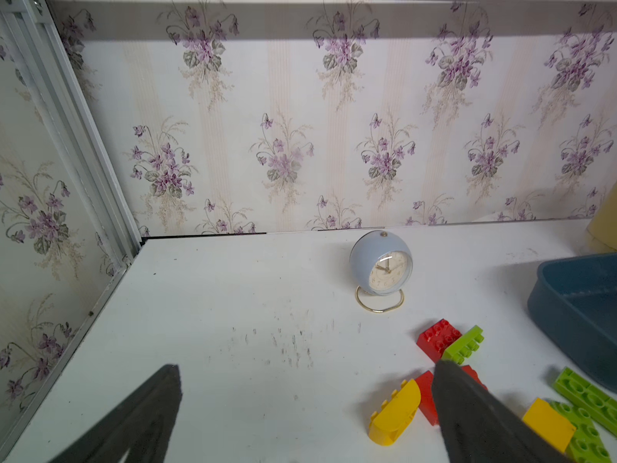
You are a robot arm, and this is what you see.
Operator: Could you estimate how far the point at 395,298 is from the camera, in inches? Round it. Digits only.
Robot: 16
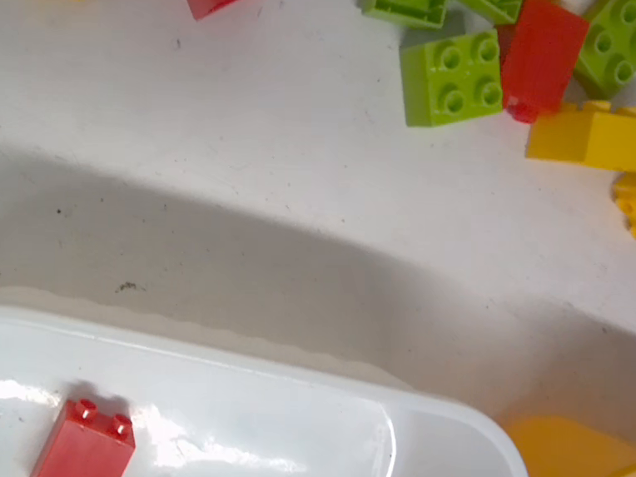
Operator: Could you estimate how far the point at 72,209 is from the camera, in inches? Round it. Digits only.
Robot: 8
